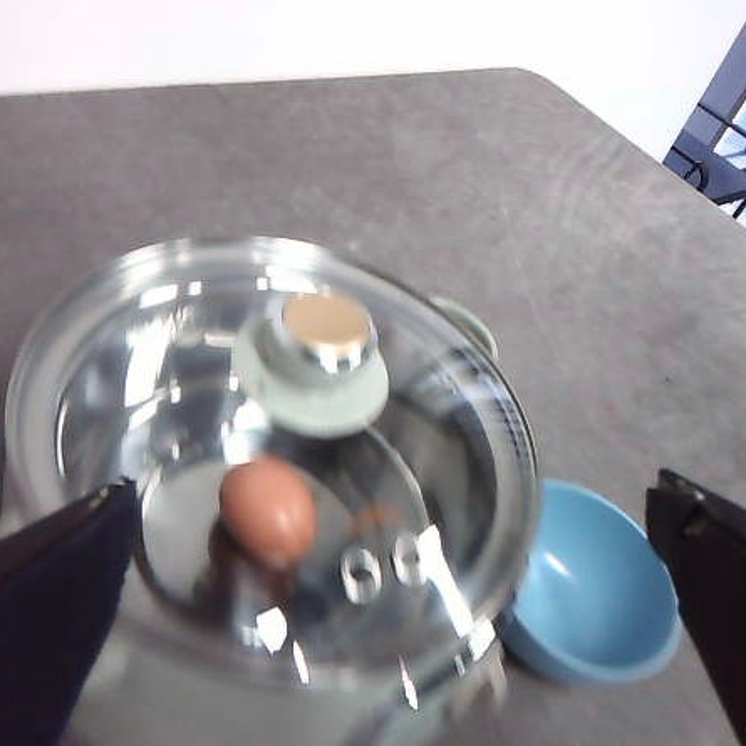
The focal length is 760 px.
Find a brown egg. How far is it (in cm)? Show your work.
Pixel: (267, 502)
Endpoints: (245, 463), (295, 564)
Apparent size = sqrt((295 - 245)^2 + (564 - 463)^2) = 113 px
Real size ≈ 5.7 cm
Distance from the camera = focal length * real size / apparent size = 760 * 5.7 / 113 = 38.3 cm
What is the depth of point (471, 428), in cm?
40.7
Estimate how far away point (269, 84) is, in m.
0.86
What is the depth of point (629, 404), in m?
0.65
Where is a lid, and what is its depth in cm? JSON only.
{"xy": [195, 361], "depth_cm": 41.6}
